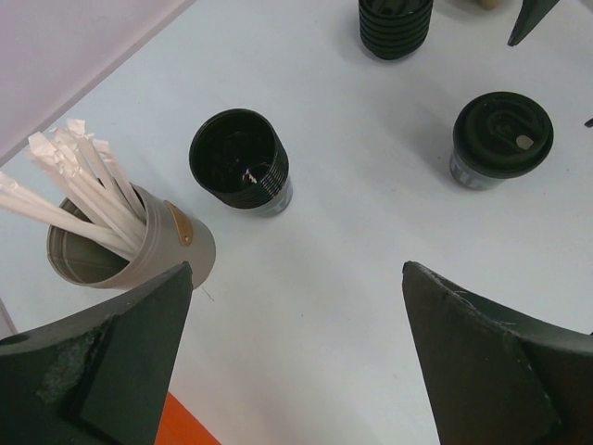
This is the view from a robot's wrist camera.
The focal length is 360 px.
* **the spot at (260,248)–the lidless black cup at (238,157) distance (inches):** 4.7
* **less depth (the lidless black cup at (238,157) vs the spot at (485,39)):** lidless black cup at (238,157)
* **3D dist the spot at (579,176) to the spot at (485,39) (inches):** 8.5
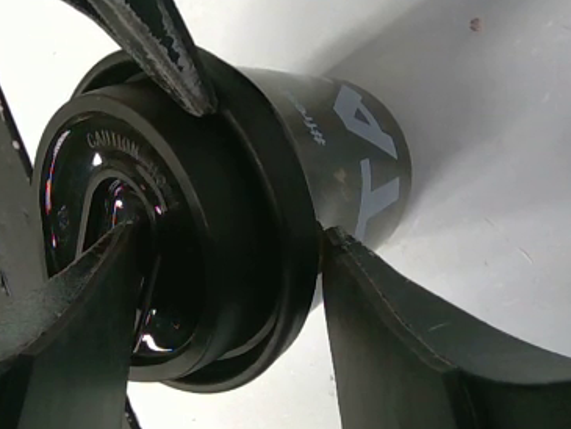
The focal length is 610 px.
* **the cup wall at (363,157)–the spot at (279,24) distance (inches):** 3.5
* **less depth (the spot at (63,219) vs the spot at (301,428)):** spot at (63,219)
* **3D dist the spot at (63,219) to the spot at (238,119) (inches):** 2.4
